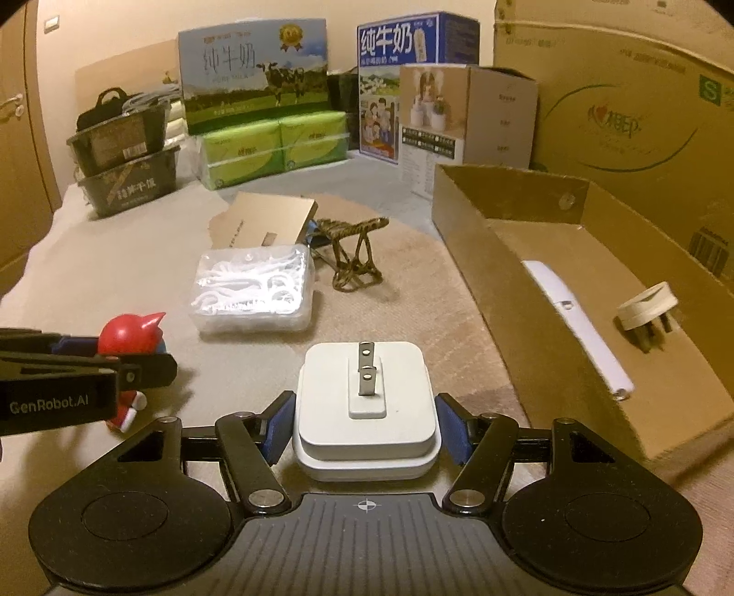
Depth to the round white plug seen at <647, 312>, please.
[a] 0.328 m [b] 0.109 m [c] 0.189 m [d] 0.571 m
c

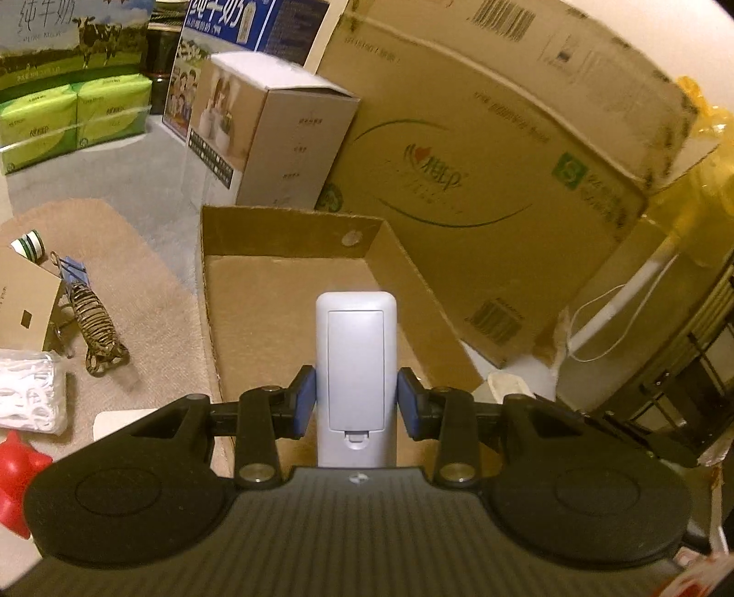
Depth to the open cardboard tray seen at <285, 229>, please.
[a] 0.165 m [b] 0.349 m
b

